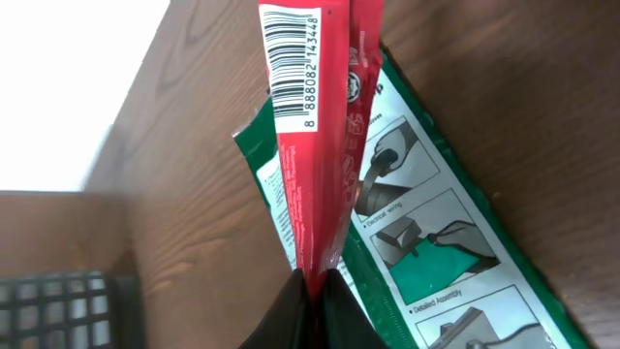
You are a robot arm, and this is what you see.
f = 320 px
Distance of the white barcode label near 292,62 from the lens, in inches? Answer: 3.3 in
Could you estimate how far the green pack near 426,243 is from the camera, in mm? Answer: 149 mm
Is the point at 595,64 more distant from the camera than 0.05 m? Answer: Yep
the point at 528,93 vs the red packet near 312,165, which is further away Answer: The point at 528,93
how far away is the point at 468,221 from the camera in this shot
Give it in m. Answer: 0.139 m
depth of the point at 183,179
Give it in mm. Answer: 365 mm
